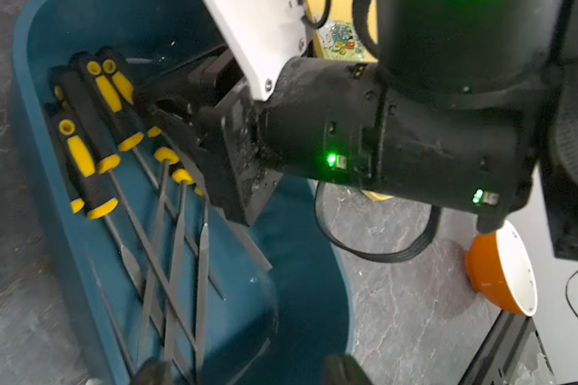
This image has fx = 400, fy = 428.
Prompt: Where along the depth axis is the glossy teal storage box @ x=281, y=322, counting from the camera in cm?
Response: 29.8

Prompt: For the next grasp on the glossy teal storage box @ x=281, y=322, shift left or shift right?
Response: right

